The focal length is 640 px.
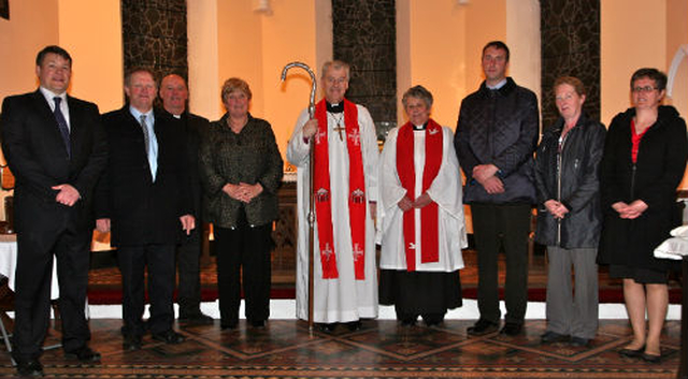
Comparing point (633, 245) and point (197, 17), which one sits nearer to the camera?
point (633, 245)

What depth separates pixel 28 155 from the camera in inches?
158

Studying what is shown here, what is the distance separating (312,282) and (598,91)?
5493mm

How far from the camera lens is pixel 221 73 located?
925 cm

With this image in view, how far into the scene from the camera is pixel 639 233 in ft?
13.3

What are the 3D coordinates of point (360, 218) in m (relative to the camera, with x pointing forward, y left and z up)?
(5.01, -0.13, -0.23)

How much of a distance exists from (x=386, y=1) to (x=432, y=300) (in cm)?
659

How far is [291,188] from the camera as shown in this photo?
6.70m

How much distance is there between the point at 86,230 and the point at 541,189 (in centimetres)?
320

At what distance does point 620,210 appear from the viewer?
4.11 meters

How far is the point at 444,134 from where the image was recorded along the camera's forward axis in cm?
503

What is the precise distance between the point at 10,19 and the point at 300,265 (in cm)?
445

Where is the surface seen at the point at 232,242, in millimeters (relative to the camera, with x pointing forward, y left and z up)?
(5031, 881, -417)

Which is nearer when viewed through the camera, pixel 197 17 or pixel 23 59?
pixel 23 59

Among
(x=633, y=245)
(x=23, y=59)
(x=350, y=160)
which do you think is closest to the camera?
(x=633, y=245)

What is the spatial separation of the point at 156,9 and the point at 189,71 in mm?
976

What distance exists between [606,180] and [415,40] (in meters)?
5.96

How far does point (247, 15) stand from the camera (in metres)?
9.66

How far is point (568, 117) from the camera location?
14.9 ft

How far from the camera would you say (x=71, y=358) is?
14.4 ft

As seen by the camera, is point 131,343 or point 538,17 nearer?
point 131,343

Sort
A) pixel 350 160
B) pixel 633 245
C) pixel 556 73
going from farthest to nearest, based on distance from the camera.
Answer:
pixel 556 73, pixel 350 160, pixel 633 245

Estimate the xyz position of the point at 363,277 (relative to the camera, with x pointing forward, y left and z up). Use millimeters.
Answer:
(5008, -157, -694)
